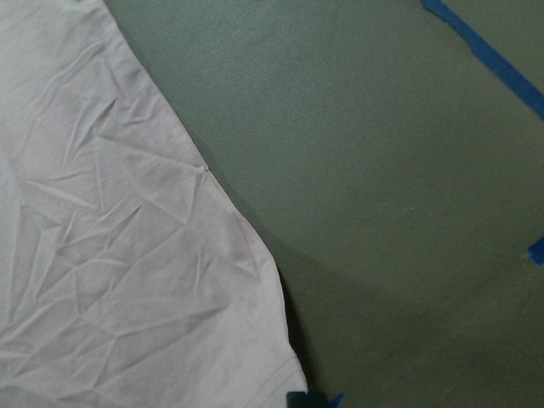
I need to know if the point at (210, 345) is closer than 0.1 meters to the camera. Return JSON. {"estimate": false}
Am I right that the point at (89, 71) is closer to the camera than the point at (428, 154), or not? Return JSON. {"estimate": false}
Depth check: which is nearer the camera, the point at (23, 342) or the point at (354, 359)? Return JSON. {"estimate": "point at (354, 359)"}
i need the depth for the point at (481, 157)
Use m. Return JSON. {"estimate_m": 0.211}
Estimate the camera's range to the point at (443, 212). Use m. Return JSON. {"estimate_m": 0.209}
